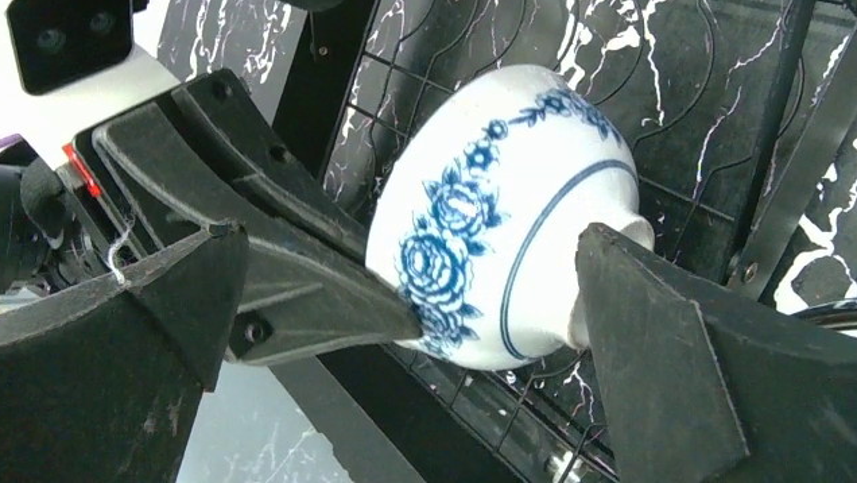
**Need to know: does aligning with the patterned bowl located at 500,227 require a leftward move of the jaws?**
No

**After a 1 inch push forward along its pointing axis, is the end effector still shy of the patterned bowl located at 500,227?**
No

